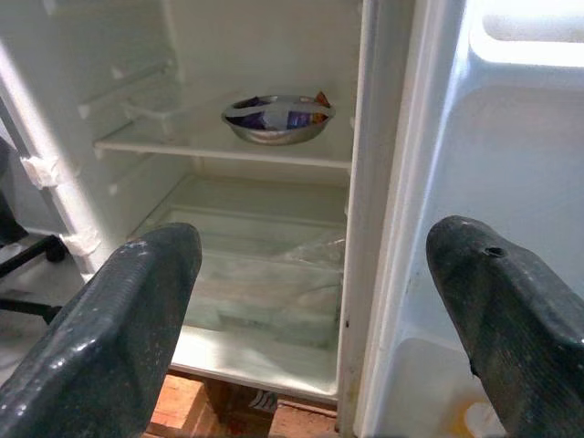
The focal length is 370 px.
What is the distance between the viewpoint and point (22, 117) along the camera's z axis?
43.3cm

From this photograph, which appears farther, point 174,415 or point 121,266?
point 174,415

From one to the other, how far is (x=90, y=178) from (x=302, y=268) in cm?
33.3

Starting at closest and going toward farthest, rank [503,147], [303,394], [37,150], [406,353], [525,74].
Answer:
1. [525,74]
2. [503,147]
3. [406,353]
4. [37,150]
5. [303,394]

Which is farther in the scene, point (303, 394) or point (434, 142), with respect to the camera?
point (303, 394)

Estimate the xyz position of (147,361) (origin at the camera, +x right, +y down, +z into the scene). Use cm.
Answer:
(-2.7, 2.6, 6.7)

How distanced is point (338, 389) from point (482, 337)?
0.489 m

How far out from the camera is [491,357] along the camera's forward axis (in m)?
0.074

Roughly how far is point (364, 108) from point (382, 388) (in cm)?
24.6

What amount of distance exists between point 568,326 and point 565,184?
19.0cm

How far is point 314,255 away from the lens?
53.7 cm

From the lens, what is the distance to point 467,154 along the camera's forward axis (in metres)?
0.217

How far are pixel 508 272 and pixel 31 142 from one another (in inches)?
21.01

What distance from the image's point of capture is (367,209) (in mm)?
329

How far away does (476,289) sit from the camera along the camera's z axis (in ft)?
0.259

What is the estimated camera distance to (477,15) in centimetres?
15.7

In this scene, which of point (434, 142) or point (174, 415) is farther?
point (174, 415)

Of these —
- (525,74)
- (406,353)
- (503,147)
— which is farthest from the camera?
(406,353)

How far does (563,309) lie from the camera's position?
0.060 m

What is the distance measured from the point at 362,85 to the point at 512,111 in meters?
0.107

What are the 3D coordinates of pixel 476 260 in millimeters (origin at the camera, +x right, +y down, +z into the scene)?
(39, 9, 79)

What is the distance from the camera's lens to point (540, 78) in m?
0.161

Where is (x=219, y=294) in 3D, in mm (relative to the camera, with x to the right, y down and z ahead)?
(-129, 134, 647)
